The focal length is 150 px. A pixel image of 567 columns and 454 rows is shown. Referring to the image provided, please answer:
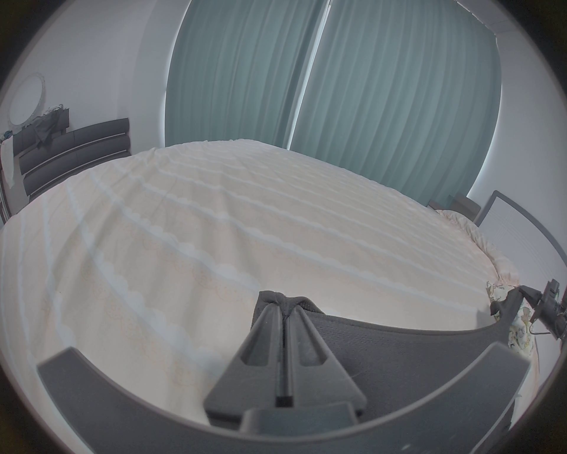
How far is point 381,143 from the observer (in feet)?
3.263

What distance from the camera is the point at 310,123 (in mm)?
1064

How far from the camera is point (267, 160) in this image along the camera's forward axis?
564 mm

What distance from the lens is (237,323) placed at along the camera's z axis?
110 mm

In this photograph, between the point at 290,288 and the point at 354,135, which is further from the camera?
the point at 354,135

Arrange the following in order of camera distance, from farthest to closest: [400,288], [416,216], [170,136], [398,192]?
[170,136]
[398,192]
[416,216]
[400,288]

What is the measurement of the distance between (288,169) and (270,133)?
35.46 inches

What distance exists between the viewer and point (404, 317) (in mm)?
140

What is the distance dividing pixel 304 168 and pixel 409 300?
552 mm

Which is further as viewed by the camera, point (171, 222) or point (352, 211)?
point (352, 211)

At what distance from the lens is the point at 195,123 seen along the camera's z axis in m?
1.263

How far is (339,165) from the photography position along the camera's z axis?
1.186 meters

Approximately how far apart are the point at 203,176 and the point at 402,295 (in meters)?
0.435

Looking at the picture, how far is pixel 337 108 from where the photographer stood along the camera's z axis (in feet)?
3.117

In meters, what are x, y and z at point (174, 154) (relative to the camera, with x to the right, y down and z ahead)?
(-0.357, -0.242, 0.417)

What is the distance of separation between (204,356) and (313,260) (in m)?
0.153

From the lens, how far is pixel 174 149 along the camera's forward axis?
1.493ft

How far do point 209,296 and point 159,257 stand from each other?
74 millimetres

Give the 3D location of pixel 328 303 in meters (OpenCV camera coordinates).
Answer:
(0.047, 0.078, 0.144)

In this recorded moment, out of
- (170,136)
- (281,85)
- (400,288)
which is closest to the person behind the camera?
(400,288)

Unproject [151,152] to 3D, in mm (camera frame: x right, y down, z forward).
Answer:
(-448, -258, 395)

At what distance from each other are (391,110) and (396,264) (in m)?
1.299

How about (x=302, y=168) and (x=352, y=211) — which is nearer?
(x=352, y=211)
